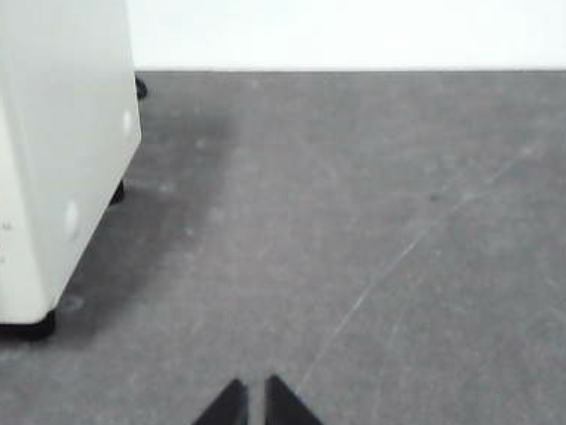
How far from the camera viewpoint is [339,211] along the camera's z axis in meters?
0.443

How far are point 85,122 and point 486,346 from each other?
22.8 centimetres

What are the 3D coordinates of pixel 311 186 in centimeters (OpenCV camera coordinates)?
(2.0, -1.8, 47.6)

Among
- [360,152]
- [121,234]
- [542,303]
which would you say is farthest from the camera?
[360,152]

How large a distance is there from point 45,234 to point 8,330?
0.076 m

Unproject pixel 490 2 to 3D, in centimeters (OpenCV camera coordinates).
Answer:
(20.3, -20.5, 67.6)

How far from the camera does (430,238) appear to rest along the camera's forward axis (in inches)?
16.35

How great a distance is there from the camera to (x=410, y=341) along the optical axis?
13.00 inches

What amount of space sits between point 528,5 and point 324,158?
308 millimetres

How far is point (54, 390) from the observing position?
29.6 cm

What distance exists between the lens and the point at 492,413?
0.289m

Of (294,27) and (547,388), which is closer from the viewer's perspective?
(547,388)

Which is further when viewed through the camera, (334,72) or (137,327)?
(334,72)

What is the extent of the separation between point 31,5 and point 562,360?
282mm

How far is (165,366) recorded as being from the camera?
0.311 metres

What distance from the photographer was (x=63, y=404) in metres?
0.288

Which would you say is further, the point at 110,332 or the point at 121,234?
the point at 121,234

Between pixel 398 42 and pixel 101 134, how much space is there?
41.2 centimetres

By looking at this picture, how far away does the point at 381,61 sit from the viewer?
2.312 ft

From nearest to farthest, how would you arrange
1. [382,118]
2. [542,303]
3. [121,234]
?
[542,303] → [121,234] → [382,118]

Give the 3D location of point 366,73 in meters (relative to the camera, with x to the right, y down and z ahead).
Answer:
(0.085, -0.143, 0.700)

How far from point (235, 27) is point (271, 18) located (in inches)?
1.46

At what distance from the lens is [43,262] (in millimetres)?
285
